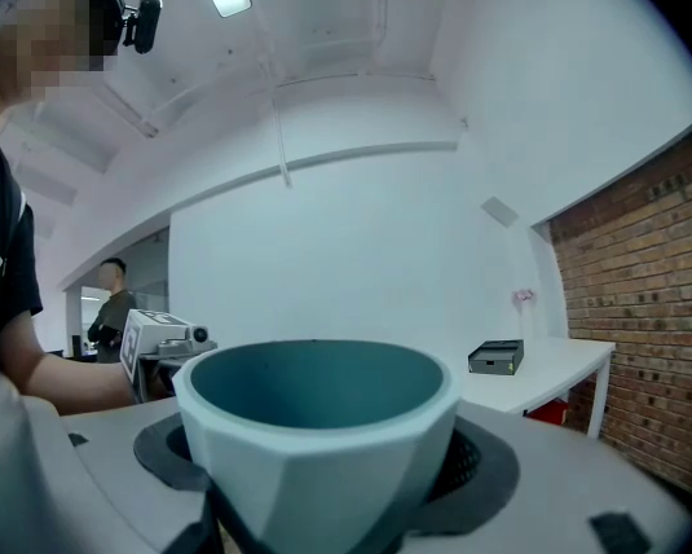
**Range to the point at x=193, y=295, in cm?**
~104.2 centimeters.

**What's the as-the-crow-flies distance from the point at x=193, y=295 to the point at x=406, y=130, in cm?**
~180.2 centimeters.

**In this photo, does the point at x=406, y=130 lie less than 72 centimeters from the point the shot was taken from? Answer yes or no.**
No.

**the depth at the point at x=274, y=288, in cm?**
~104.5 centimeters.

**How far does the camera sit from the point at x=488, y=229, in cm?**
~109.1 centimeters.

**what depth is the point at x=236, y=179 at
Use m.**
~1.115 meters.

